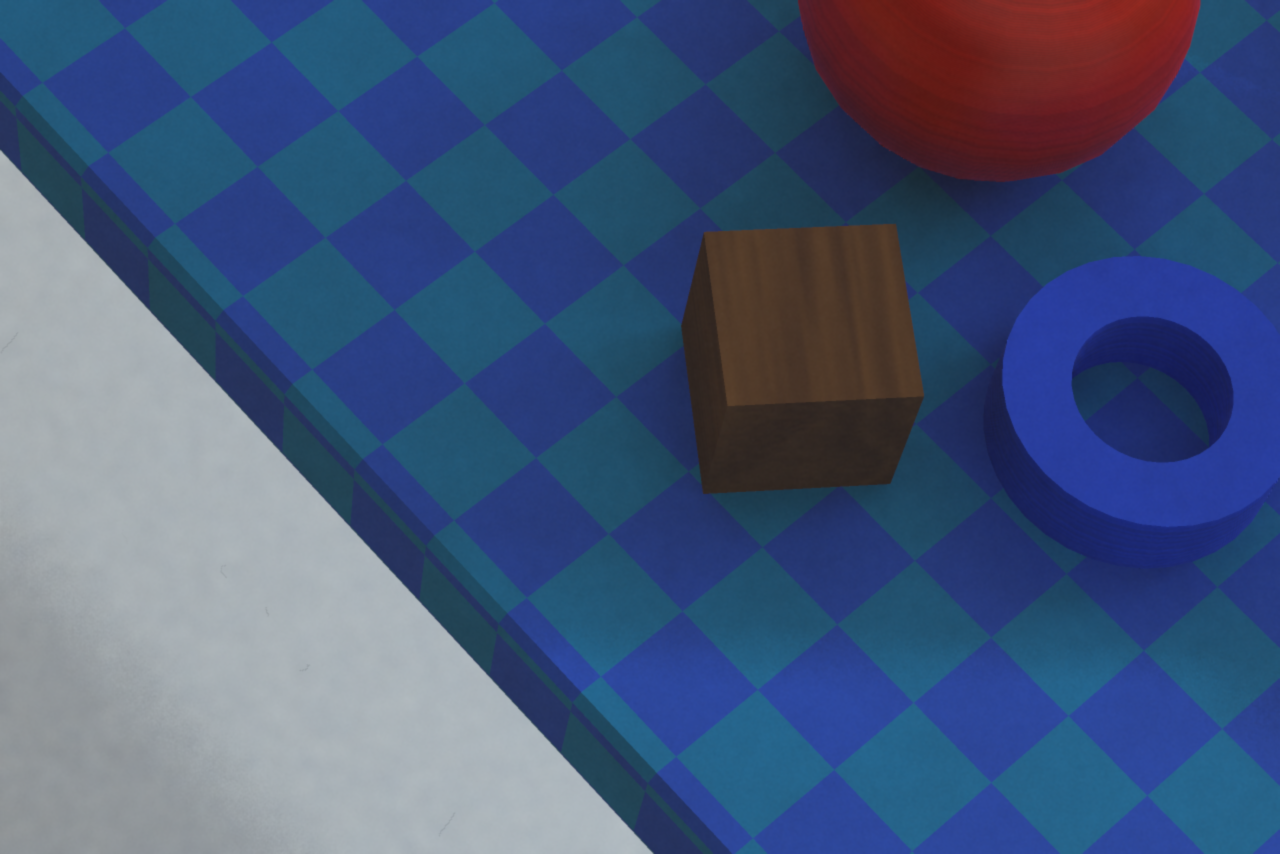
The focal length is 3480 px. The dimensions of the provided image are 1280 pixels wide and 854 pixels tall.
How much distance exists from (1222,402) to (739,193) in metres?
0.106

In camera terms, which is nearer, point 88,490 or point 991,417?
point 991,417

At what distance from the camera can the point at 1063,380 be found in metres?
0.673

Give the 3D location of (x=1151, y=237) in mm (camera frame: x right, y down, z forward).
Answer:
(105, -39, 713)

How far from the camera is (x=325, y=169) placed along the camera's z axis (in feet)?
2.294

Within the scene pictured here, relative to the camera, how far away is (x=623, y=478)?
67.5 centimetres

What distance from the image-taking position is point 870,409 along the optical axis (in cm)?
65.0

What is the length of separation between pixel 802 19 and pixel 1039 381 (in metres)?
0.087

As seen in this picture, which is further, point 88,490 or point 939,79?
point 88,490

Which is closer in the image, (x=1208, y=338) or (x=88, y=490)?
(x=1208, y=338)

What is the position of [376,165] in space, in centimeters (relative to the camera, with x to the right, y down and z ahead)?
(-5.3, -5.3, 70.1)

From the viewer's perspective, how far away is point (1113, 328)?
684 mm

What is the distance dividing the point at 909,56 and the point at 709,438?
0.082 meters

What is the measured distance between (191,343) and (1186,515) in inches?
7.94

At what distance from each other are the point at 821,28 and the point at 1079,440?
3.73 inches

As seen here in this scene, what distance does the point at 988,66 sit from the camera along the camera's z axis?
65.9 centimetres

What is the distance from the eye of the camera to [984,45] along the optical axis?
65.7 centimetres

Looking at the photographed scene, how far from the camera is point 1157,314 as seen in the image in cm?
68.2

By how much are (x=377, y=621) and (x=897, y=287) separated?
2.810 feet

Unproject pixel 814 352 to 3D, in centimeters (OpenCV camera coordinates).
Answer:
(3.3, -1.4, 64.9)

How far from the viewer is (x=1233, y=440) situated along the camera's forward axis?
0.671 metres
